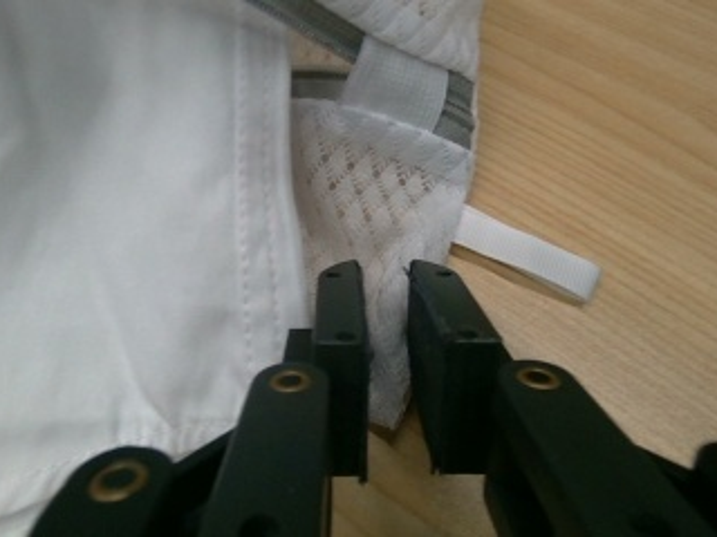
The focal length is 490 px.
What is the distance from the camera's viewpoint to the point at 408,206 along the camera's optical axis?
0.376 feet

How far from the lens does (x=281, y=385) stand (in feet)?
0.22

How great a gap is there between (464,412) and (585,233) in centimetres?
7.7

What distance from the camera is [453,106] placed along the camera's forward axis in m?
0.13

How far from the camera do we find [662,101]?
0.496 feet

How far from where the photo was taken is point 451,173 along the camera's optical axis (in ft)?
0.43

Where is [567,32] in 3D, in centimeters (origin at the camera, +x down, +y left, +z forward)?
(-8.0, -7.0, 16.5)

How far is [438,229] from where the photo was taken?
4.43 inches

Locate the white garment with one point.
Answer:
[70, 224]

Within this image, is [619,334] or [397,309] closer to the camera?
[397,309]

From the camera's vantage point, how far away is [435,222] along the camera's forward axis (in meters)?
0.11

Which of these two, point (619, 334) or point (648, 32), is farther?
point (648, 32)

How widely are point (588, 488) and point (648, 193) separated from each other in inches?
4.39

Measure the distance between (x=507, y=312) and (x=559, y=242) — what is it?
0.98 inches

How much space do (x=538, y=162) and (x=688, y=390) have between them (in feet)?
0.22

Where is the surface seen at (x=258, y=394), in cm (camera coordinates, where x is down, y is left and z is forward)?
(1.7, 1.3, 6.4)

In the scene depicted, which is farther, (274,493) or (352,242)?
(352,242)

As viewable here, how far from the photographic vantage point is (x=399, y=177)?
0.13 metres
